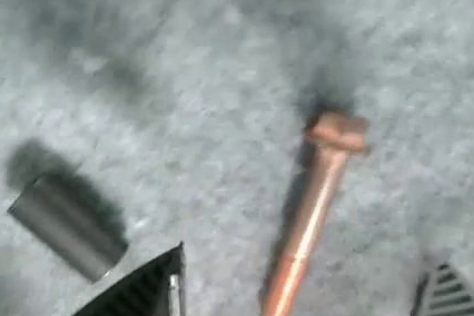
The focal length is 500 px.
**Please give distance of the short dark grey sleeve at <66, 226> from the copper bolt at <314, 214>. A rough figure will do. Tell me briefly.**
approx 3 in

